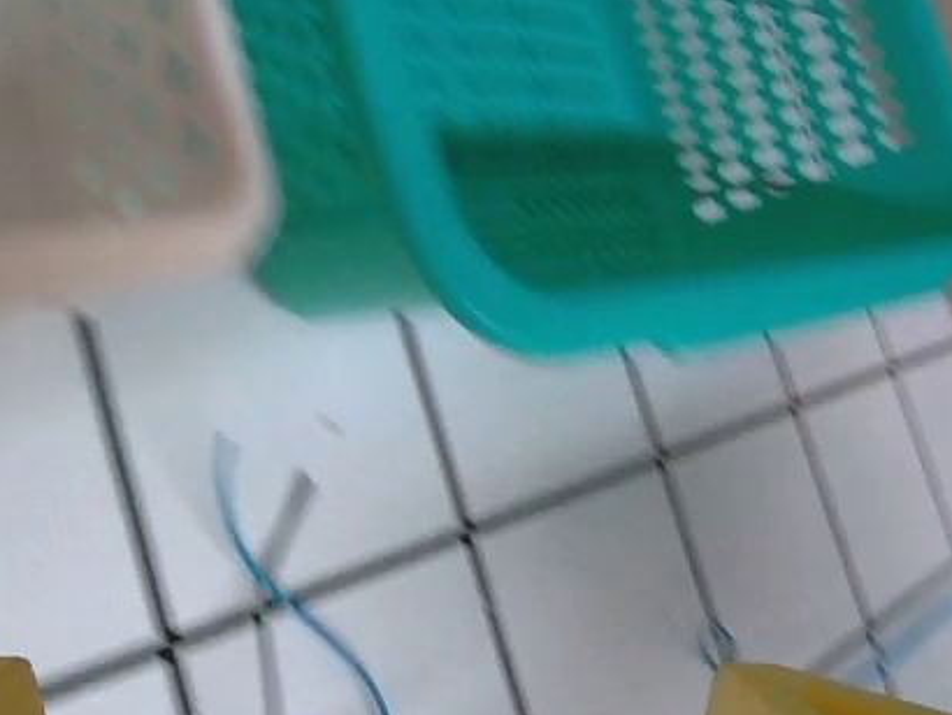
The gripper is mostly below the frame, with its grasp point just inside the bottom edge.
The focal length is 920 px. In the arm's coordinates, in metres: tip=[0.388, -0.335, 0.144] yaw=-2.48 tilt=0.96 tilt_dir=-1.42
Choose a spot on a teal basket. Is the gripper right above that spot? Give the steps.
Teal basket: at (604, 75)
Where the gripper would land: (16, 698)
Gap right in the picture ≈ 0.199 m
Gap up in the picture ≈ 0.236 m
Picture right, in the arm's axes = (cos(yaw), sin(yaw)) = (cos(-2.48), sin(-2.48)) = (-0.789, -0.614)
Picture up, in the arm's axes = (-sin(yaw), cos(yaw)) = (0.614, -0.789)
Move = gap right * picture right + gap up * picture up = 0.199 * (-0.789, -0.614) + 0.236 * (0.614, -0.789) = (-0.012, -0.308) m
New position = tip + move = (0.388, -0.335) + (-0.012, -0.308) = (0.376, -0.643) m
Length of the move = sqrt((-0.012)^2 + (-0.308)^2) = 0.308 m
Lined up (within 0.02 m)? 0.308 >= 0.02, so no
